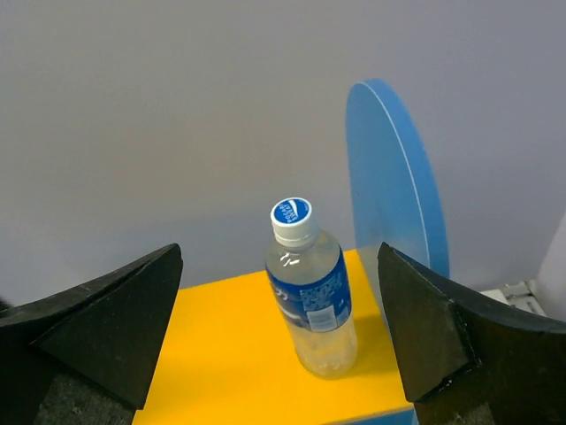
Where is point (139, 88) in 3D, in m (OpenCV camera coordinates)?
(-0.172, -0.138, 0.393)

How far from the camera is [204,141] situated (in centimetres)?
44.1

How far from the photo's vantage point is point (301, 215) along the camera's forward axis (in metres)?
0.238

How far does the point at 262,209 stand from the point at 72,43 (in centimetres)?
30.0

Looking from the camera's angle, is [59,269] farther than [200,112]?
Yes

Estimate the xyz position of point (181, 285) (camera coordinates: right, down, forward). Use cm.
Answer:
(-19.4, 13.4, 61.9)

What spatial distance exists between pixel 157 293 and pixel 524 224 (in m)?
0.638

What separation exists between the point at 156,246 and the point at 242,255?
0.452 feet

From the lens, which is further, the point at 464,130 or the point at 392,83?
the point at 464,130

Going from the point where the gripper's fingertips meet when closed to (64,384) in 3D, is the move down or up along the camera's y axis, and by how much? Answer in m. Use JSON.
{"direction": "down", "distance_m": 0.019}

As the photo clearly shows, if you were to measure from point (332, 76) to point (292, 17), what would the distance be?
0.078 m

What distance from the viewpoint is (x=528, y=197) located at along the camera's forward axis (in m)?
0.540

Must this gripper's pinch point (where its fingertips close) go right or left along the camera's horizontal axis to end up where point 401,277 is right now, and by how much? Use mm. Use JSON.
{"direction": "right", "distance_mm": 42}

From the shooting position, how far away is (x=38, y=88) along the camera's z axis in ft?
1.263

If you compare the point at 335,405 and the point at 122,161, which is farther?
the point at 122,161

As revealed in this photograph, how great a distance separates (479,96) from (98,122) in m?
0.466

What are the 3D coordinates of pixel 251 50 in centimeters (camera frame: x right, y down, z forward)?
(-4.2, -17.4, 37.5)

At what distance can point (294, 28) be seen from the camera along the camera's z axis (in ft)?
1.196

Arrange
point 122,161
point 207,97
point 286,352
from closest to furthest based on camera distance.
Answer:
point 286,352 < point 207,97 < point 122,161

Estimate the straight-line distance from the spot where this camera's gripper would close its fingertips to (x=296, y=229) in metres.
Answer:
0.088

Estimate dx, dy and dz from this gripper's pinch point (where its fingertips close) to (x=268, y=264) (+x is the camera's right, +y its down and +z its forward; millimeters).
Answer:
(-12, 23, 121)

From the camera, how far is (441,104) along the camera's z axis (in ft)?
1.406

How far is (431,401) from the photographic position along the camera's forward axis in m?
0.091

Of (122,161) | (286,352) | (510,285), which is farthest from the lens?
(510,285)

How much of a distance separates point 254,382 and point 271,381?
0.062ft

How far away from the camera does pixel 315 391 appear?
13.57 inches

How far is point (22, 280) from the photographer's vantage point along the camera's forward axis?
58.8 centimetres
